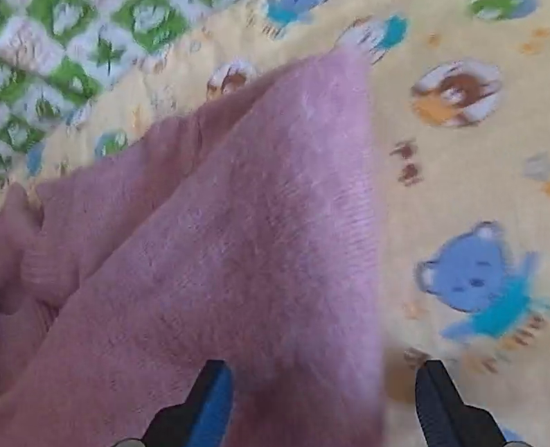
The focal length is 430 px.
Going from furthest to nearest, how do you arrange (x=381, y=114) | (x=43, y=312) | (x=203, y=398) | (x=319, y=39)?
(x=43, y=312) > (x=319, y=39) > (x=381, y=114) > (x=203, y=398)

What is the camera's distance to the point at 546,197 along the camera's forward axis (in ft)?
0.351

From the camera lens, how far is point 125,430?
0.140 m

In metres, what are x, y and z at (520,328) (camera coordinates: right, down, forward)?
(0.070, 0.029, 0.105)

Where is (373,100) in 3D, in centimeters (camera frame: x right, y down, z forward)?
(3.7, -4.8, 15.7)

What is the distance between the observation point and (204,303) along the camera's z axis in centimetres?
13.7

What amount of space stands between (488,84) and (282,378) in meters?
0.118

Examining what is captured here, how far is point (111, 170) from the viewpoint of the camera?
0.216m

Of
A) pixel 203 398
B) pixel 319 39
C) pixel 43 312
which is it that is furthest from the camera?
pixel 43 312

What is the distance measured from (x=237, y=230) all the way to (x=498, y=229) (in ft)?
0.265

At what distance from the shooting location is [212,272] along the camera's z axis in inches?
5.43

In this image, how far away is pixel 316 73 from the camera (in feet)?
0.452

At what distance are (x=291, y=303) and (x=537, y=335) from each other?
0.073 metres

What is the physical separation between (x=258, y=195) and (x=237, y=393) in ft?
0.205

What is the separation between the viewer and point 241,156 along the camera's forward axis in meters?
0.141

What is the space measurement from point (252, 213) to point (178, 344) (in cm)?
5.2

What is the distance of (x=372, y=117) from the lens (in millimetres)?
154

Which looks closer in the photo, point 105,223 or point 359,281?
point 359,281

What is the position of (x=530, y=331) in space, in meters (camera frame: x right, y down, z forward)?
(0.072, 0.030, 0.103)

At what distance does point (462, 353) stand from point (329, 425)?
0.045m

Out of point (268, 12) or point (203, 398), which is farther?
point (268, 12)

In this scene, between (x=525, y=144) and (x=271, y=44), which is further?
(x=271, y=44)

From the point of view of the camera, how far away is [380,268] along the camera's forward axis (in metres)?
0.136
